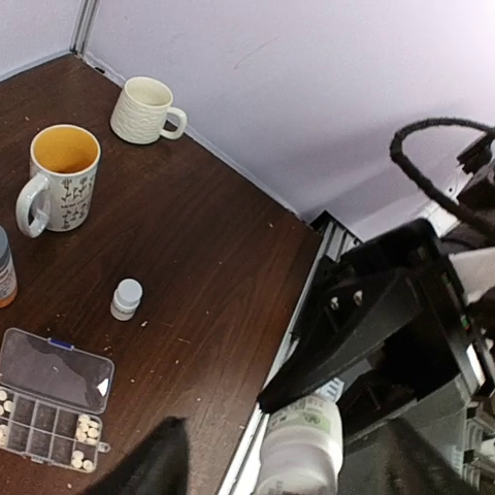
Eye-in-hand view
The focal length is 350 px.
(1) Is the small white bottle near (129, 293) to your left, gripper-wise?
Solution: Yes
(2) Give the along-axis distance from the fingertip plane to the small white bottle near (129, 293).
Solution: Approximately 0.255 meters.
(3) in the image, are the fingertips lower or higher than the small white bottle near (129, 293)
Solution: Lower.
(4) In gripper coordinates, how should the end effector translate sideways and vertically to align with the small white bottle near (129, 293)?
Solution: Left: 0.177 meters, down: 0.102 meters.
